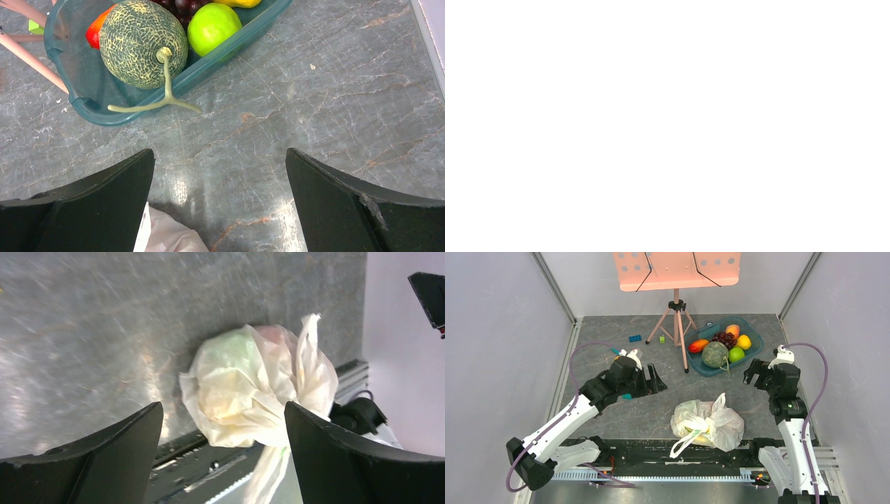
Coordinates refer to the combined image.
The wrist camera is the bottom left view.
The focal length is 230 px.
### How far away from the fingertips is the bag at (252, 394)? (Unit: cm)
15.6 cm

